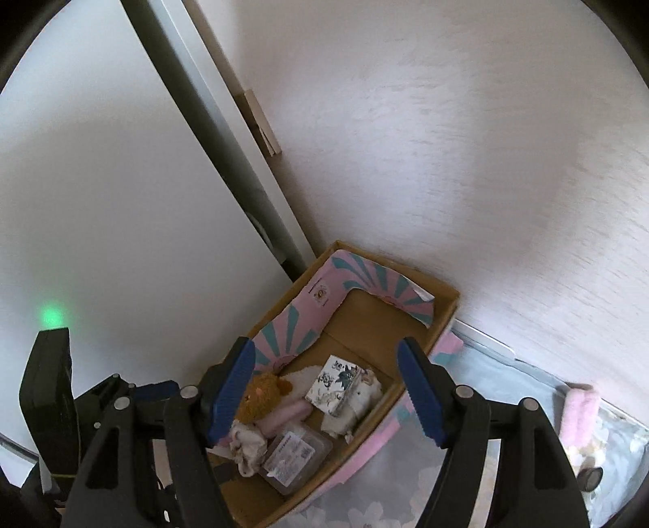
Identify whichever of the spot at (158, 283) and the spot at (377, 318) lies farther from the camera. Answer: The spot at (377, 318).
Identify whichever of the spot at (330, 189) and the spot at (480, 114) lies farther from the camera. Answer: The spot at (330, 189).
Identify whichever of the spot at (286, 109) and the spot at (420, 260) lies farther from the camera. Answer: The spot at (420, 260).
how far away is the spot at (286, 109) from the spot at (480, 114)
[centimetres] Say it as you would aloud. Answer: Eighteen centimetres.
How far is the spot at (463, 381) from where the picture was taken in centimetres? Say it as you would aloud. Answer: Twenty-nine centimetres.
